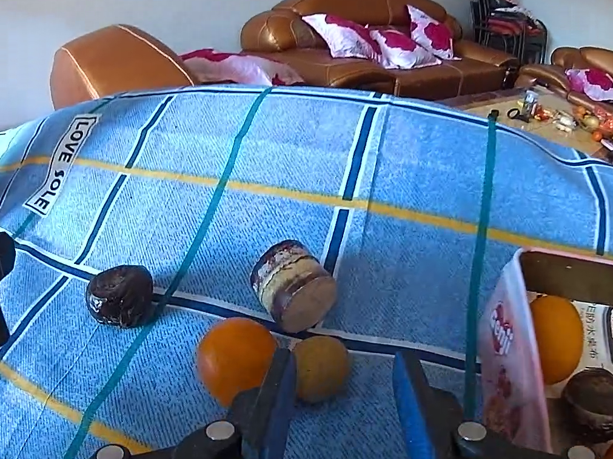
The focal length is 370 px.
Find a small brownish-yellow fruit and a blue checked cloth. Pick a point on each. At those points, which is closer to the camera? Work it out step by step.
Small brownish-yellow fruit: at (322, 358), depth ≈ 13.8 cm
Blue checked cloth: at (184, 183), depth ≈ 21.8 cm
Depths: 13.8 < 21.8
Answer: small brownish-yellow fruit
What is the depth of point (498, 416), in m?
0.125
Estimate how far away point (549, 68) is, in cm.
248.1
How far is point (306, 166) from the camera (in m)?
0.216
